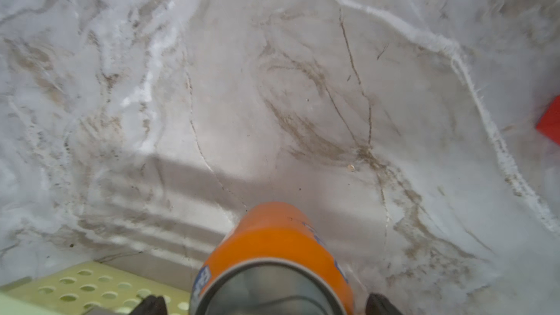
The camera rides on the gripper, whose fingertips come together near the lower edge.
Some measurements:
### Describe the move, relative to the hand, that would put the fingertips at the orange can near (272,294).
right: 0.2 centimeters, up: 1.4 centimeters and back: 0.5 centimeters

